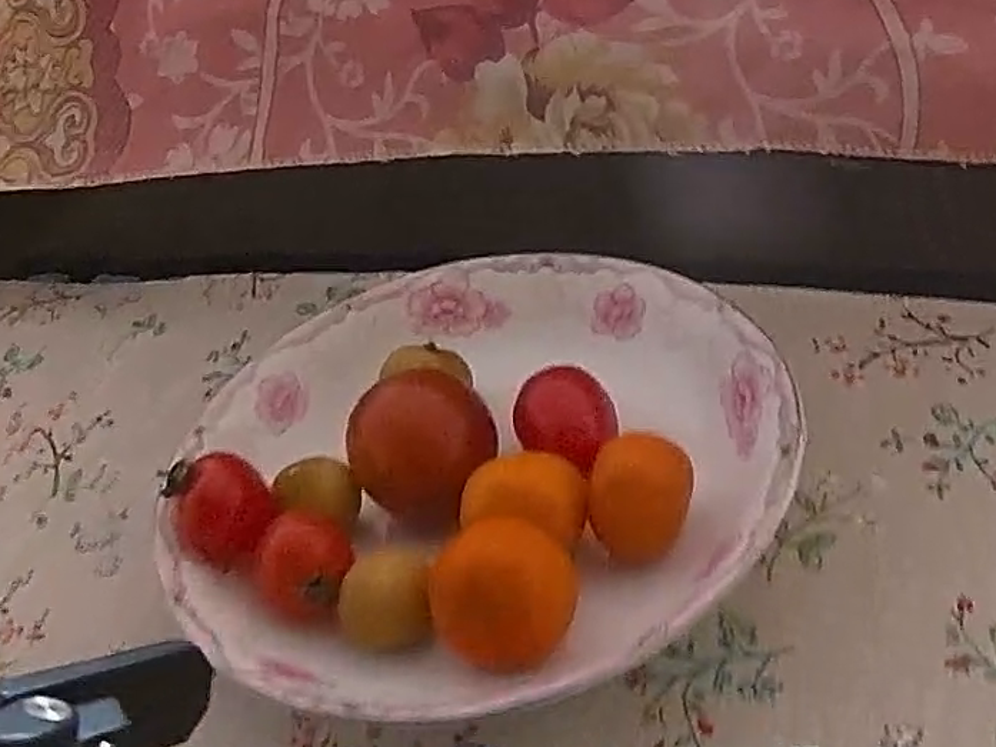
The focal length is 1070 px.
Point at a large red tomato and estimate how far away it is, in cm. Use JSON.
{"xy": [422, 443], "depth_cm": 28.1}
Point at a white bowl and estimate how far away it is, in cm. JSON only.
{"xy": [730, 377], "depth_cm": 30.2}
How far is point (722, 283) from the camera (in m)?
0.374
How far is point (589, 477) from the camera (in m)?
0.291
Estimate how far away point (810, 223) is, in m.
0.350
